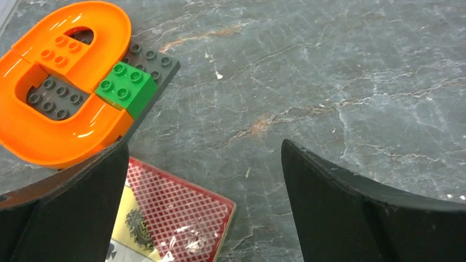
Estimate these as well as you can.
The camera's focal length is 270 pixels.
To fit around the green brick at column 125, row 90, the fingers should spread 4 cm.
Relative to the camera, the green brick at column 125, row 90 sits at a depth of 19 cm.
